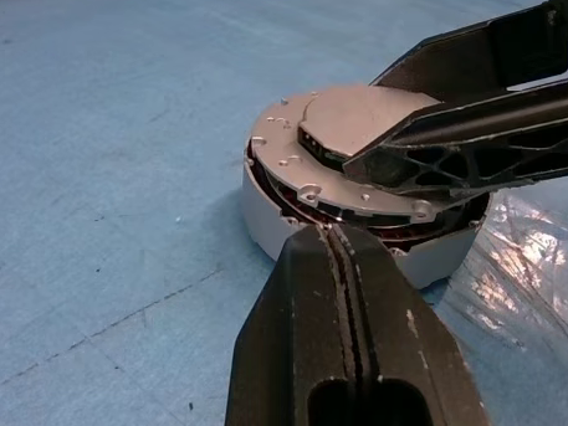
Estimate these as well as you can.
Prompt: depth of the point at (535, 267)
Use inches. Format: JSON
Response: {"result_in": 7.7}

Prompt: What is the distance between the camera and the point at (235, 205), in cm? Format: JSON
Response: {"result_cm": 20.7}

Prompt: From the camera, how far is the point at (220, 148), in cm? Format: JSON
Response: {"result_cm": 24.0}

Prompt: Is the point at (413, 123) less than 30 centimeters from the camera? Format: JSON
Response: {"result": true}

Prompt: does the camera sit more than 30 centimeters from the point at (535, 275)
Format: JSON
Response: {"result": false}

